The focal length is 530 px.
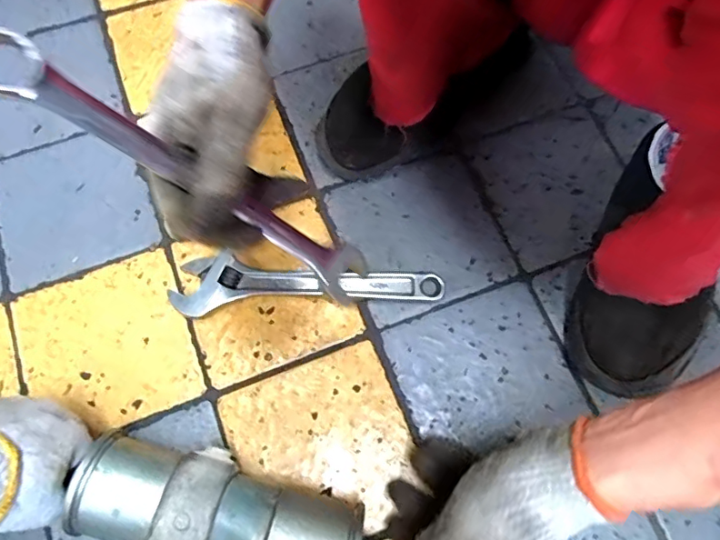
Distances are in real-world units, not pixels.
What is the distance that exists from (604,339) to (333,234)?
10.27 inches

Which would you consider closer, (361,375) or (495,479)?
(495,479)

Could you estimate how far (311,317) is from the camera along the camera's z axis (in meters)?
0.50

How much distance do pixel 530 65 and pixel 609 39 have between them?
0.18 metres

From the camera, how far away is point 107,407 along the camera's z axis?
463mm

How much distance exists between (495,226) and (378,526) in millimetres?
294

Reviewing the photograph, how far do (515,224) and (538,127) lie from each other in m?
0.12

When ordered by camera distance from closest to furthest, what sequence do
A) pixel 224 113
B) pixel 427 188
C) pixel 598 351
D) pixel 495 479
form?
pixel 224 113
pixel 495 479
pixel 598 351
pixel 427 188

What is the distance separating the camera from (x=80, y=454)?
0.40 meters

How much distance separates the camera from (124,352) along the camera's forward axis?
1.575 ft

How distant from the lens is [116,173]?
0.53 meters

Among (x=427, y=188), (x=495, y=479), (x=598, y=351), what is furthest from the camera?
(x=427, y=188)

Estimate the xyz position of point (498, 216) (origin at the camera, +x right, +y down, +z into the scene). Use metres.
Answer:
(0.139, -0.055, 0.537)

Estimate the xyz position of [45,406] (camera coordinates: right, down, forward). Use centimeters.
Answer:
(-23.7, 10.2, 39.7)

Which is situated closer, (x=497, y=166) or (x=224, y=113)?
(x=224, y=113)

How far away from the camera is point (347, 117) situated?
52.0 cm

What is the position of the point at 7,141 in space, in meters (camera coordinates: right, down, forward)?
(-0.371, -0.137, 0.539)

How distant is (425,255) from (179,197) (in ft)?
0.93

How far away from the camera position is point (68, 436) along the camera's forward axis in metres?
0.39

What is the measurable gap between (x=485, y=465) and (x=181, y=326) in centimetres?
28.9

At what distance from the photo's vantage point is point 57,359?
47.4cm

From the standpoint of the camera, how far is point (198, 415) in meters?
0.47

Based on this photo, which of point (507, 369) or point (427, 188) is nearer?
point (507, 369)
